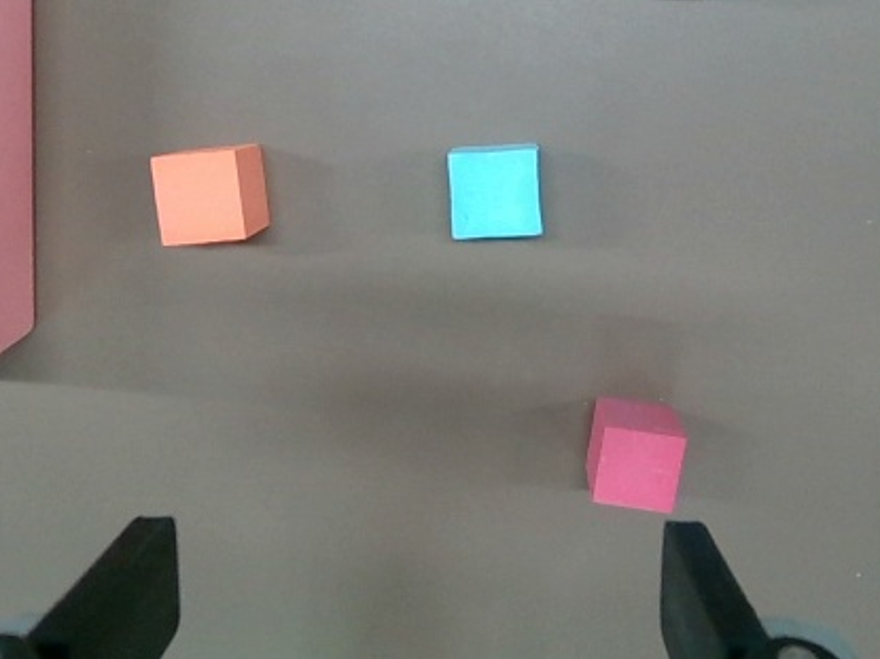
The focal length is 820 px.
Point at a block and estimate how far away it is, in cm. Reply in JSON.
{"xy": [206, 189], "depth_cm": 56.2}
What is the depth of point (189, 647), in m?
0.691
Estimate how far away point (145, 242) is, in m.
0.633
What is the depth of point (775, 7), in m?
0.583
